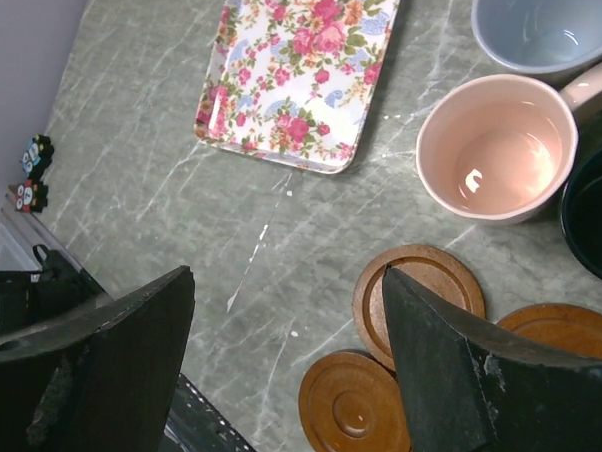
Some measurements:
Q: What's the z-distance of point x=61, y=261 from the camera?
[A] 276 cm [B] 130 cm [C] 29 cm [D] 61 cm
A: D
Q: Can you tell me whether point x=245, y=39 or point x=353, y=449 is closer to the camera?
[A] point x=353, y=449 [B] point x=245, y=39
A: A
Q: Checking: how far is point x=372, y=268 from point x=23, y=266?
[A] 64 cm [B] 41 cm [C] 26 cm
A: A
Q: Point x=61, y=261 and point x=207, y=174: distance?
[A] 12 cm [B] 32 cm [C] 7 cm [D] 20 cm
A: B
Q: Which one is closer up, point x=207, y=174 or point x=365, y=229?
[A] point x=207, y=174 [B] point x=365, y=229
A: B
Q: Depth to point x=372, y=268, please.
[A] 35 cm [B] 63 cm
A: A
